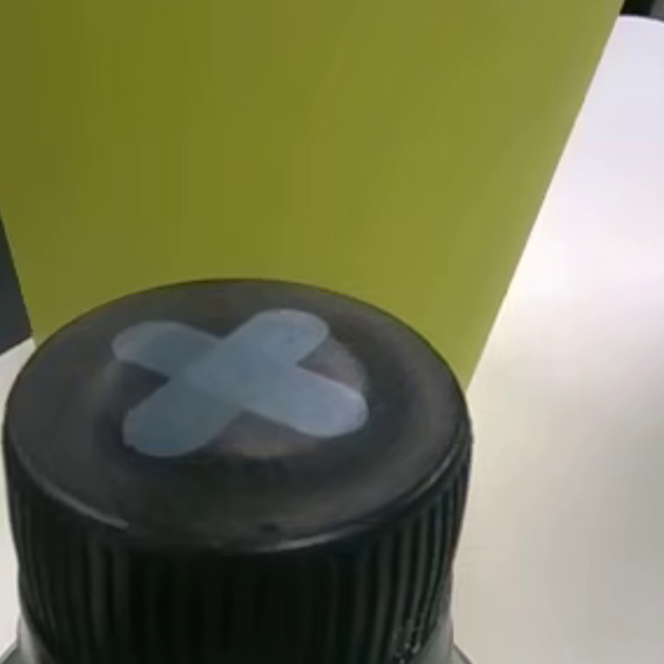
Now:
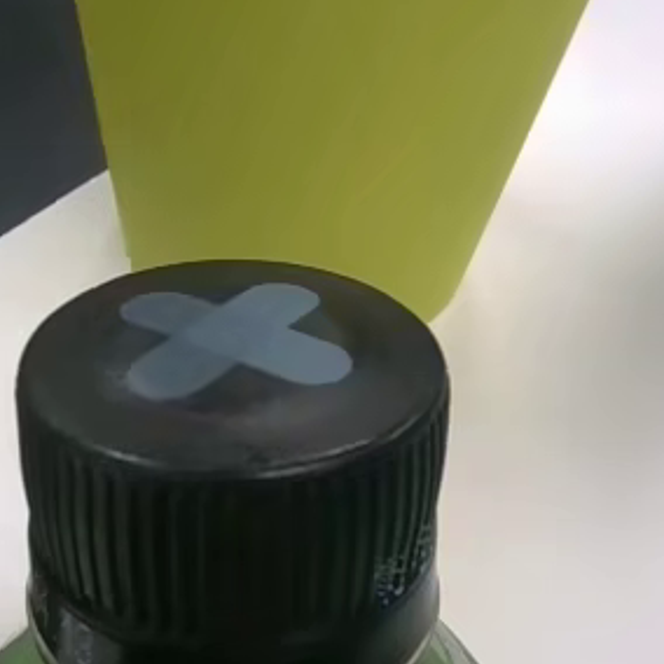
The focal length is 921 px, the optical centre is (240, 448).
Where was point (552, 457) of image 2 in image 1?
[553, 656]
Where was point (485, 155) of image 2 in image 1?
[454, 299]
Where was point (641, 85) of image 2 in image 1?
[636, 231]
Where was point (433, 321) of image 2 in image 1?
hidden
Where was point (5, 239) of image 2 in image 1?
out of view
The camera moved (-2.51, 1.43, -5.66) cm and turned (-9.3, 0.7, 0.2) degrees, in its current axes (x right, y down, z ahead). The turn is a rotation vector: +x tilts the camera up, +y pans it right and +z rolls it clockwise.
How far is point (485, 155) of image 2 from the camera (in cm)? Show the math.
Same point in image 1: (454, 299)
Lens distortion: small
Corrected for the turn = (454, 299) rotated by (9.3, -0.7, -0.2) degrees = (450, 140)
Shift in x = 450 - 485 = -35 px
Pixels from centre = 450 - 240 = 210 px
Depth = (focal length × move right - pixels from centre × move ahead) / shift = (921 × (-2.51) - 210 × (-5.66)) / (-35) = (-2311.71 - (-1188.6)) / (-35) = -1123.11 / (-35) = 32.1 cm
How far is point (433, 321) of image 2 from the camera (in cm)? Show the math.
Same point in image 1: hidden, so can't triangulate
Depth ≈ 39.1 cm
